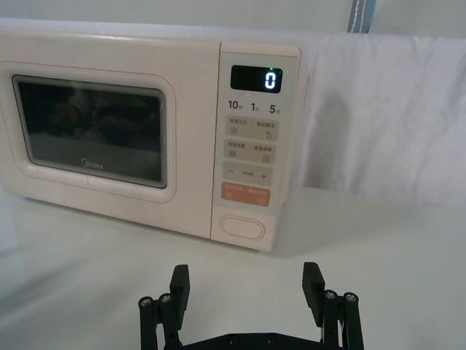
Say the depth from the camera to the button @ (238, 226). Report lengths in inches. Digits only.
14.2
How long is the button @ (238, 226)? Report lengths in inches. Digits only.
2.2
